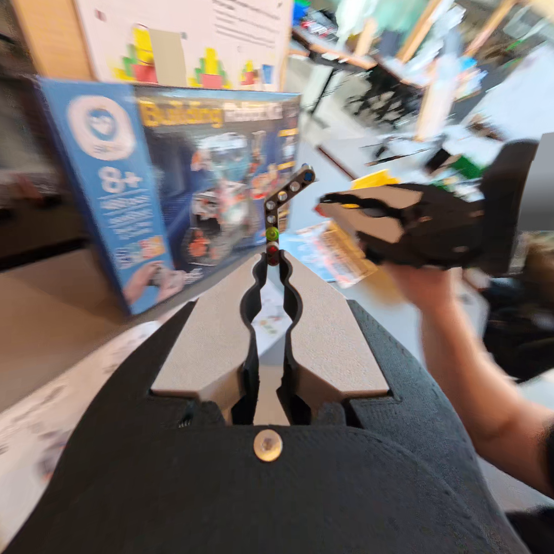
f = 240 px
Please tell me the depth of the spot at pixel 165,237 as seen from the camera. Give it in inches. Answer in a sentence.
It's roughly 11 inches from the lens.
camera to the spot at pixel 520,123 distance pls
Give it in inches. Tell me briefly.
Close to 107 inches.
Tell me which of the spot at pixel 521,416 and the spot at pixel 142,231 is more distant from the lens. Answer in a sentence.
The farther one is the spot at pixel 521,416.
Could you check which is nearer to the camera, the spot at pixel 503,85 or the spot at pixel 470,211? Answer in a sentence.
Pretty sure it's the spot at pixel 470,211.
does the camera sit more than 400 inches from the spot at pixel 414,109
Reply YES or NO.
NO
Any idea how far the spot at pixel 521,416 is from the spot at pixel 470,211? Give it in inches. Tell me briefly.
Somewhere around 11 inches.
